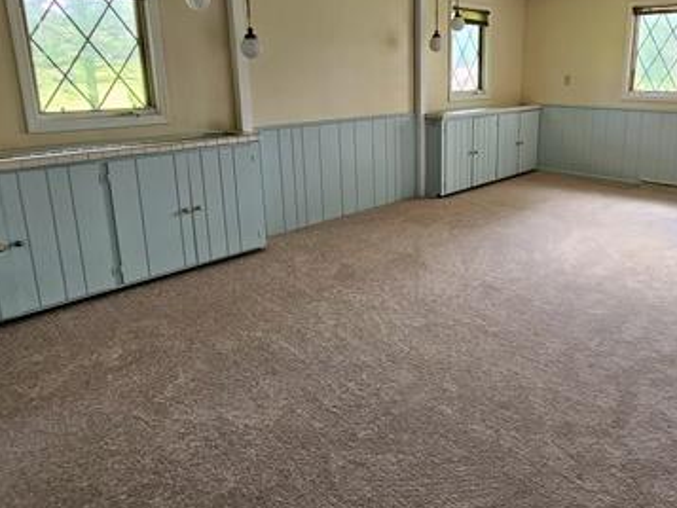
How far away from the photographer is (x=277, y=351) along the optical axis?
2702 mm

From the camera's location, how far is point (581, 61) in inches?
219

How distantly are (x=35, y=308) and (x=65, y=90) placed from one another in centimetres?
132

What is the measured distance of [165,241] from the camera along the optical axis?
3.63m

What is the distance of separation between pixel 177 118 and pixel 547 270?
9.25 ft

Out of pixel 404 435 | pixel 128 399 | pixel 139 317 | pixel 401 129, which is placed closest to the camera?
pixel 404 435

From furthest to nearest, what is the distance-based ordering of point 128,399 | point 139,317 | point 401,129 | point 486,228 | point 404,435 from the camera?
1. point 401,129
2. point 486,228
3. point 139,317
4. point 128,399
5. point 404,435

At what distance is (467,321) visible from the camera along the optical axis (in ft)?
9.14

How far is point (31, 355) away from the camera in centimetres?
290

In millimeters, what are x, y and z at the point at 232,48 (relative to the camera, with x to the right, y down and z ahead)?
(-763, -1556, 3925)

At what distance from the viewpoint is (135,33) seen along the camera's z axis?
362cm

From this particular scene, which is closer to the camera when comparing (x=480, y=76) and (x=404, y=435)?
(x=404, y=435)

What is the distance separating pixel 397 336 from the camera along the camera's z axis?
8.89 feet

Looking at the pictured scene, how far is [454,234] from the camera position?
4.16m

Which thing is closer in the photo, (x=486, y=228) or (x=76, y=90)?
(x=76, y=90)

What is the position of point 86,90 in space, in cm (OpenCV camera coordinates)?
(-155, -107, 356)

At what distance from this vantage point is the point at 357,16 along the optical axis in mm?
4528

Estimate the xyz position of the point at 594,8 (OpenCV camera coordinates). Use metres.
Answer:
(2.97, -2.86, 5.27)

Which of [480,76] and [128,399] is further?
[480,76]

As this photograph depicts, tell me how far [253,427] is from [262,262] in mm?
1808

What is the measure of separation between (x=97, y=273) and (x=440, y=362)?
214cm

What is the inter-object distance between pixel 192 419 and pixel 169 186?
175 centimetres

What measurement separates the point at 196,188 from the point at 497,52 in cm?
410
